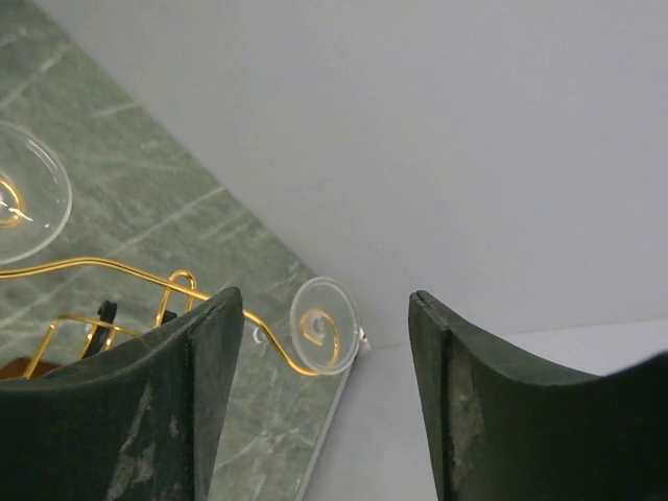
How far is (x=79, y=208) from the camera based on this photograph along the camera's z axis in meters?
0.448

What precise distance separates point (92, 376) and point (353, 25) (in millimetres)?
368

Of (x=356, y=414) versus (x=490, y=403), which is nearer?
(x=490, y=403)

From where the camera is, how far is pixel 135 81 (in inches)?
19.81

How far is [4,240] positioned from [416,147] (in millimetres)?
354

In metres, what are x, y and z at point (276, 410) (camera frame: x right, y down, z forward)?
(-0.090, 0.222, 0.557)

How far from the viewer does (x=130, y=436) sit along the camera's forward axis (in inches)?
2.81

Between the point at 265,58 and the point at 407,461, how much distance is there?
511 millimetres

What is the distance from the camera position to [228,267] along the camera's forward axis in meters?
0.559

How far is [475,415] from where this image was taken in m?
0.077

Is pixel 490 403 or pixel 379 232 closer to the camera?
pixel 490 403

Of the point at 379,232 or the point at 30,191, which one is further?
the point at 379,232

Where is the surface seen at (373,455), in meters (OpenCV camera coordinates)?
(0.044, 0.290, 0.569)

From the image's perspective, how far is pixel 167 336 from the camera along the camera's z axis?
0.320ft

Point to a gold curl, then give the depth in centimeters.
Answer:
(324,324), 30.3 centimeters

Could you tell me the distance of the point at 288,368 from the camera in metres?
0.587

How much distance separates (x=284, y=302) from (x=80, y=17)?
0.429 metres

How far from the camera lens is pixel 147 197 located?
504 millimetres
